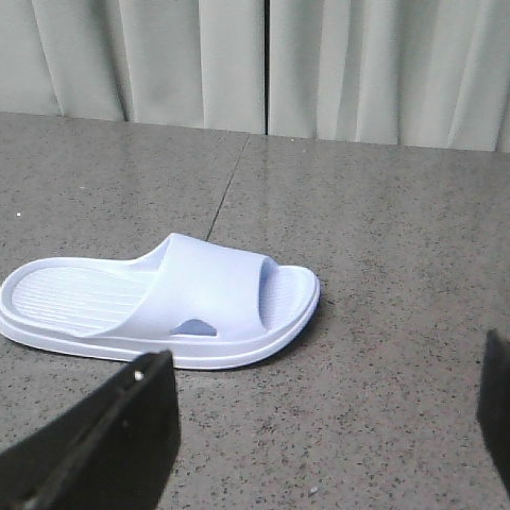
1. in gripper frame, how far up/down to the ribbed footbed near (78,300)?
Down 10.8 centimetres
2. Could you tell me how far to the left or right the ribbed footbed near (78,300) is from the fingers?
Left 18.4 centimetres
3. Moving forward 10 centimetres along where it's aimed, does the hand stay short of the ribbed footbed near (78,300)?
Yes
